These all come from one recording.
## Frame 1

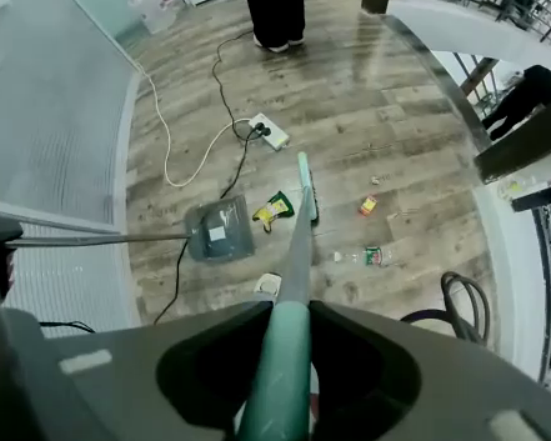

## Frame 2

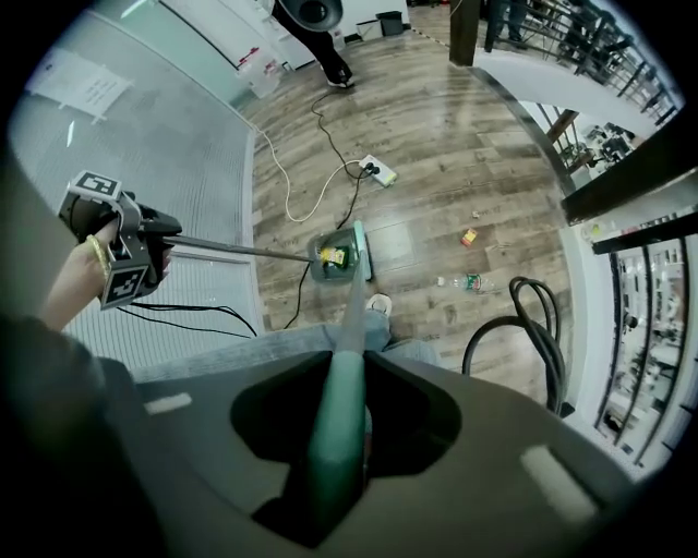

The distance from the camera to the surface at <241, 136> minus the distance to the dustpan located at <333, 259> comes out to eight inches.
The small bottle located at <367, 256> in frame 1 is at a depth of twenty-five inches.
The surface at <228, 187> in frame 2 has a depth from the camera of thirty-seven inches.
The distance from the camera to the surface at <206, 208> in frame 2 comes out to thirty inches.
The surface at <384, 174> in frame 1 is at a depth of twenty-nine inches.
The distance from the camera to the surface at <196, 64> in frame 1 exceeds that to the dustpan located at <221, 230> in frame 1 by nine inches.
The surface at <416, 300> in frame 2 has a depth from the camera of twenty-eight inches.
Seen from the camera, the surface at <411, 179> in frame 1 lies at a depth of twenty-eight inches.
